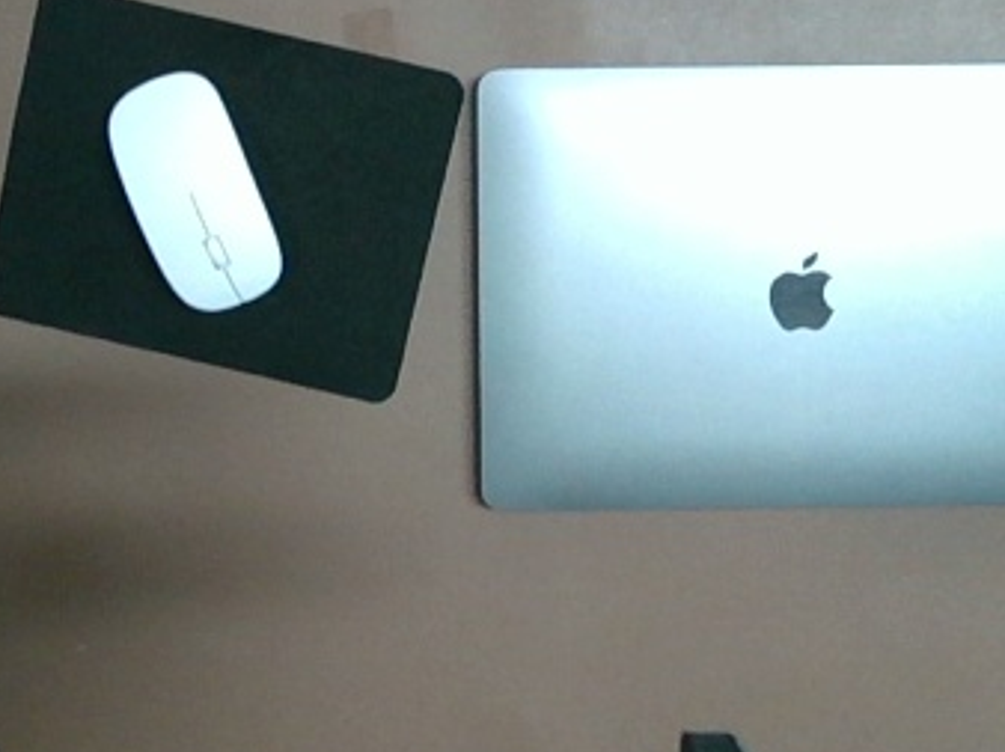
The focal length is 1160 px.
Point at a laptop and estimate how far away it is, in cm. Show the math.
Location: (777, 286)
Opposite edges: (800, 66), (805, 503)
Size in pixels = sqrt((805 - 800)^2 + (503 - 66)^2) = 437 px
Actual size: about 20.8 cm
Depth = focal length * actual size / size in pixels = 1160 * 20.8 / 437 = 55.2 cm
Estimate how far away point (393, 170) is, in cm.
54.7
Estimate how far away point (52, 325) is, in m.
0.559
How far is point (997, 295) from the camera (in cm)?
54.5
